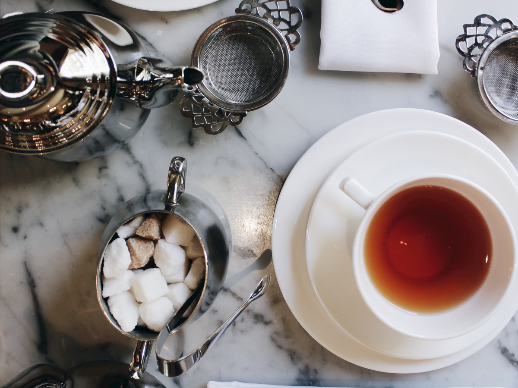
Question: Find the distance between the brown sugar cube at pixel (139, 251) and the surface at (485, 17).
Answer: 264 millimetres or so.

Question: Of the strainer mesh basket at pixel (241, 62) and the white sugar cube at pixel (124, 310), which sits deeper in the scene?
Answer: The strainer mesh basket, I'd say.

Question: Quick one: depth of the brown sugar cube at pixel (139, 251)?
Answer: The brown sugar cube at pixel (139, 251) sits about 317 millimetres away.

